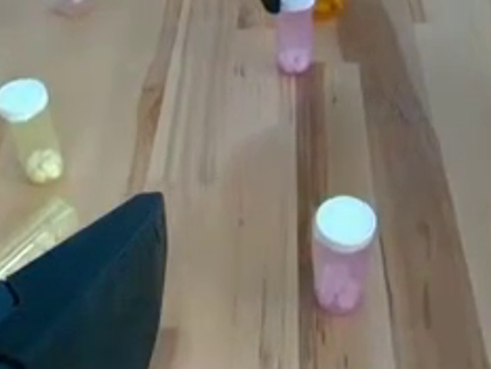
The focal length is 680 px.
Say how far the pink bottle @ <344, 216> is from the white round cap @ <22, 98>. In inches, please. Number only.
7.2
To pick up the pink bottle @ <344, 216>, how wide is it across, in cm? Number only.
2.5
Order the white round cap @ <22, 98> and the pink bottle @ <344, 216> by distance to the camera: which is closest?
pink bottle
